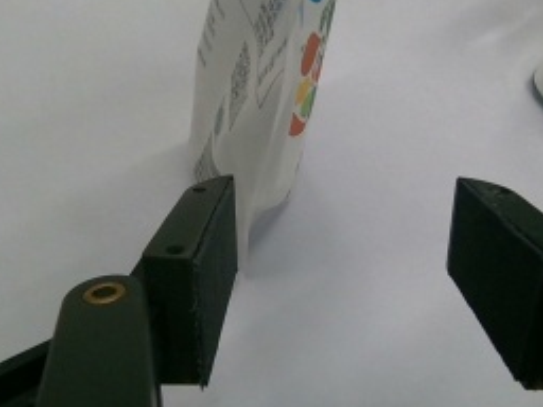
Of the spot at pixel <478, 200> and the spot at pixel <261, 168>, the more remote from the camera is the spot at pixel <261, 168>.
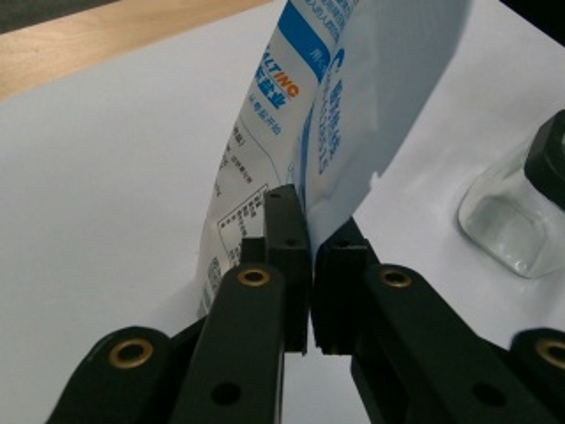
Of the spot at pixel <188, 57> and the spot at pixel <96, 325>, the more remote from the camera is the spot at pixel <188, 57>.
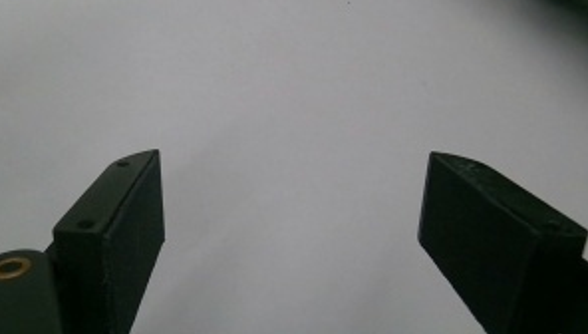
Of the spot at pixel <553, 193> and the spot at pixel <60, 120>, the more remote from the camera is the spot at pixel <553, 193>.
